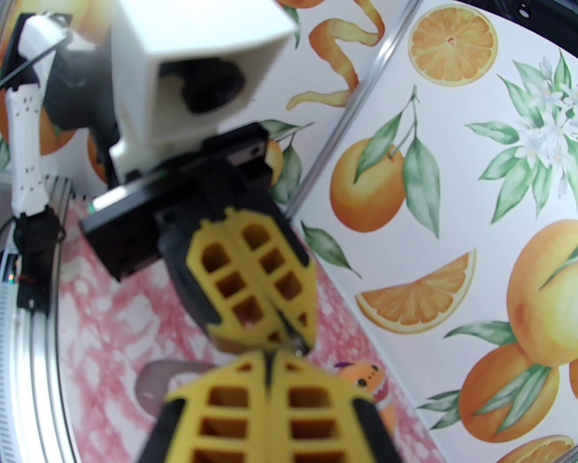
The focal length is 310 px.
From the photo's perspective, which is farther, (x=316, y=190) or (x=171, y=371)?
(x=316, y=190)

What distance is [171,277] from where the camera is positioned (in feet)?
0.357

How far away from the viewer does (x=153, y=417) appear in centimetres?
34.6

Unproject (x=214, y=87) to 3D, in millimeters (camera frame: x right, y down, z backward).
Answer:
(-15, -34, -72)

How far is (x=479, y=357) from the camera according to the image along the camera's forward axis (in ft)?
1.580

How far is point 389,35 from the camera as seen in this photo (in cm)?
73.5

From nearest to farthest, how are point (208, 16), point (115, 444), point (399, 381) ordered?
point (208, 16) < point (115, 444) < point (399, 381)

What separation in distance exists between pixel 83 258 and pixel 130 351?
21.8 centimetres

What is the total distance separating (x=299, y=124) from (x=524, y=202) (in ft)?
2.142

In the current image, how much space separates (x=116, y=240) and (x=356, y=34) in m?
0.858

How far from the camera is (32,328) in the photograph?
340 millimetres

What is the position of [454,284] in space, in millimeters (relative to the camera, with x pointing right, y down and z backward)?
(418, 150, -580)

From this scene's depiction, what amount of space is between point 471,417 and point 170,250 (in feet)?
2.484

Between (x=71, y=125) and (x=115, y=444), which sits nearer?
(x=71, y=125)

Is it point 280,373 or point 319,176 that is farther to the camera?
point 319,176

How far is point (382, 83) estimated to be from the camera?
31.32 inches

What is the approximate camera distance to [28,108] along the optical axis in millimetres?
290

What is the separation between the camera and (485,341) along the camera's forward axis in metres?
0.482

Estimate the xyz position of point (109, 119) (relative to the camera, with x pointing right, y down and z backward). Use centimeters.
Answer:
(-10.1, -6.2, -15.9)

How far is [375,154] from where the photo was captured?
80.9cm

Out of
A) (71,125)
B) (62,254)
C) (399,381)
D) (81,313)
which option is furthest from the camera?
(399,381)

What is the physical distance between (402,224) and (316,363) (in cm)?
40.4

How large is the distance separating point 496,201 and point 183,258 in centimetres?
66.7
